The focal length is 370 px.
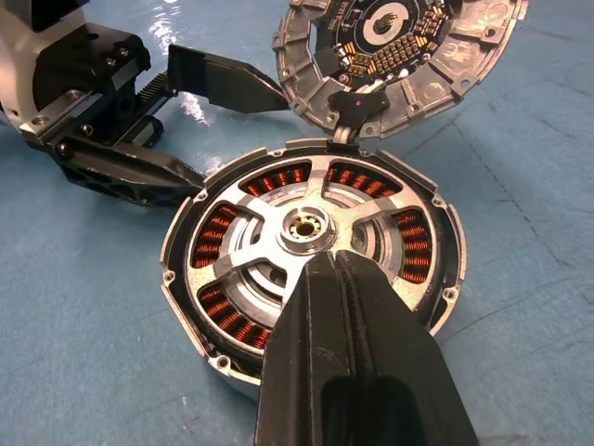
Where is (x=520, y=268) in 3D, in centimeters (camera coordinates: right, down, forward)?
(8.6, 1.6, 13.6)

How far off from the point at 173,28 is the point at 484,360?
0.340 metres

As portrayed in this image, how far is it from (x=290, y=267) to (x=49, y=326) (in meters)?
0.101

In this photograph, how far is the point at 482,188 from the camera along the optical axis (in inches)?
6.39

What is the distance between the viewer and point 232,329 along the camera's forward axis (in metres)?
0.107

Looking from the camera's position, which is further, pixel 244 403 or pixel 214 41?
pixel 214 41

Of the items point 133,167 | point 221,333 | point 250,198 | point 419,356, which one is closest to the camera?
point 419,356

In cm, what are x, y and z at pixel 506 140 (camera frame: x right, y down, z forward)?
(10.6, -4.2, 17.9)

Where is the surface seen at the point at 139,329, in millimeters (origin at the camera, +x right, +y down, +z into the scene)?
(-56, 39, 136)

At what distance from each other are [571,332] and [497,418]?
0.041m

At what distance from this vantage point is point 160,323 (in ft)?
0.447

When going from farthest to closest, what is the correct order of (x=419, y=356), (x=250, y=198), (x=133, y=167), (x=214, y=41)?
(x=214, y=41), (x=133, y=167), (x=250, y=198), (x=419, y=356)

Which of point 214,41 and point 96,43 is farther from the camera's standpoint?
point 214,41

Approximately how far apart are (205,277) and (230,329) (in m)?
0.018

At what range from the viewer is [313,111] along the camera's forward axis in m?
0.146

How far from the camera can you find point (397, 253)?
0.374 feet

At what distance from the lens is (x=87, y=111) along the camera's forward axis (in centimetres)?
16.1

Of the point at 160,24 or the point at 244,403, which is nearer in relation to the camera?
the point at 244,403

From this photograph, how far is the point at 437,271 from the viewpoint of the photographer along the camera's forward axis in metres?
0.106

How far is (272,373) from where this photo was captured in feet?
0.200

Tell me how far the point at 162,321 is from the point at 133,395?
0.085 feet

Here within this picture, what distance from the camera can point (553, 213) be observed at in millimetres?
150

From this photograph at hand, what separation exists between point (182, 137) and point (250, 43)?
118mm
